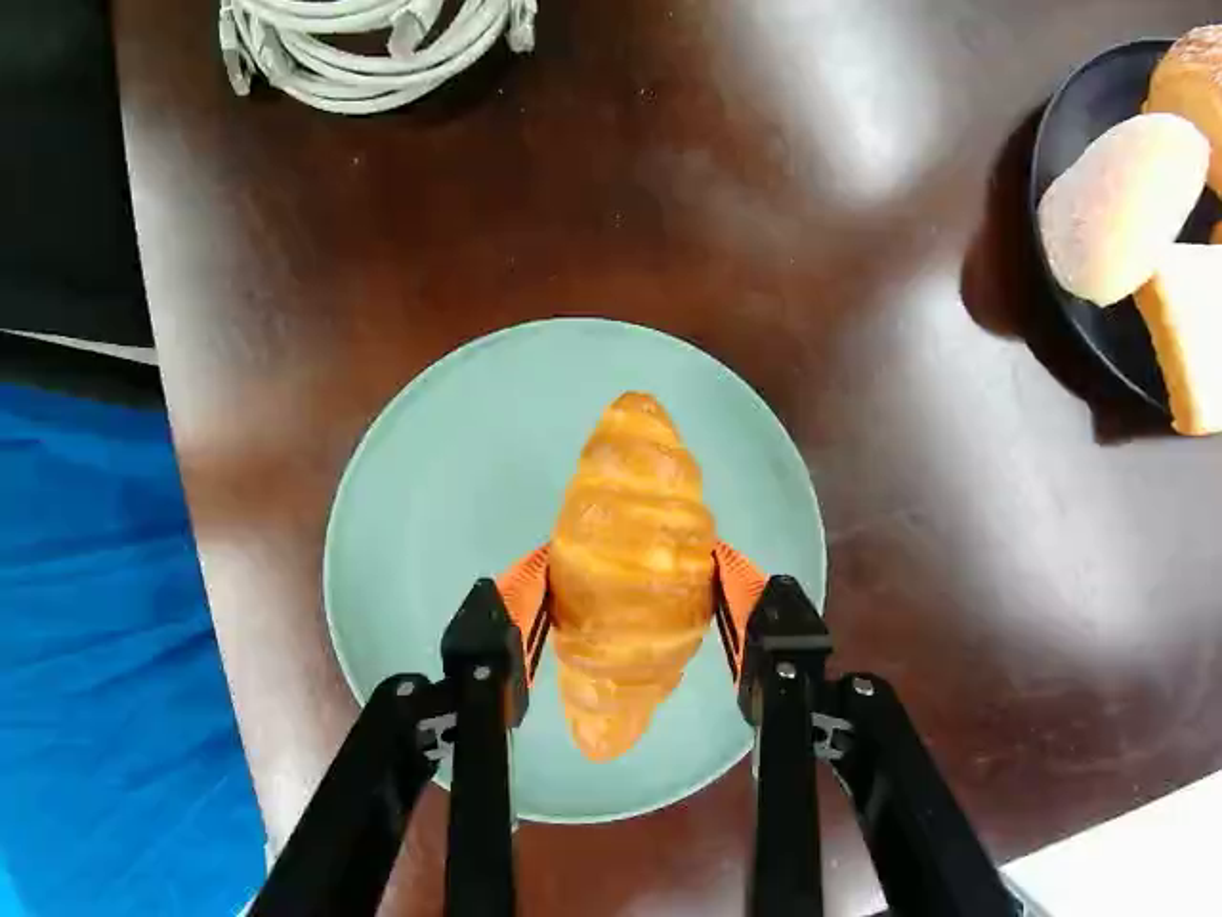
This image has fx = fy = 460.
Is the croissant at column 631, row 568 less than 4 centimetres wide from edge to edge?
No
To get the croissant at column 631, row 568 over to the green plate at column 451, row 488, would it have to move closer to the camera or farther from the camera?
Farther
Does moving the black plate at column 1104, row 94 to where the croissant at column 631, row 568 is mean moving it farther from the camera or closer to the camera?
Closer
Which way must the black plate at column 1104, row 94 move to reach the green plate at column 451, row 488, left or right?
Left
Quick one: in the image, is the croissant at column 631, row 568 right of the black plate at column 1104, row 94 or left of it?
Left
For the bread slice at column 1114, row 211, the stationary target, which direction must the croissant at column 631, row 568 be moved horizontally in the image?
Right
In image coordinates, must the green plate at column 451, row 488 move up or down to reach the black plate at column 1104, row 94?
Up
To put the green plate at column 451, row 488 at the bread slice at column 1114, row 211, which way in the frame must it move? Answer with up or down.
Up
